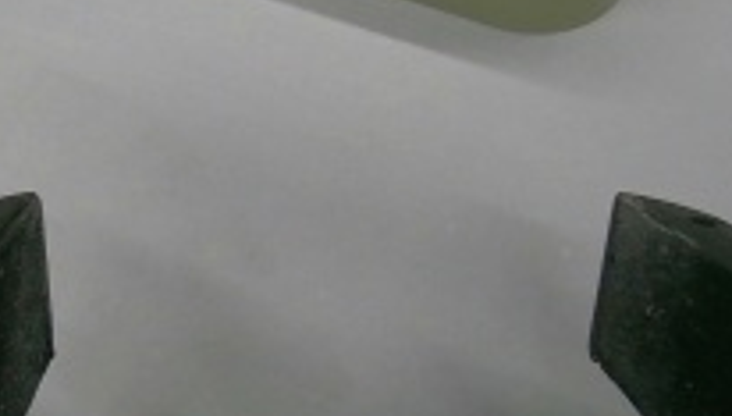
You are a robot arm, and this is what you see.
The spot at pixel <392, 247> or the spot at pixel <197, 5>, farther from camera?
spot at pixel <197, 5>
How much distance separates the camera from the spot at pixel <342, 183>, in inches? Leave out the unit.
5.5
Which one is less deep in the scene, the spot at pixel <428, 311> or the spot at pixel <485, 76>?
spot at pixel <428, 311>
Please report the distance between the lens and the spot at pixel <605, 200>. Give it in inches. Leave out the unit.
5.5
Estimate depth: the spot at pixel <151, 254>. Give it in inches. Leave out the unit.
5.1
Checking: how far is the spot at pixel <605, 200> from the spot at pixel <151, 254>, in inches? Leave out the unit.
3.1
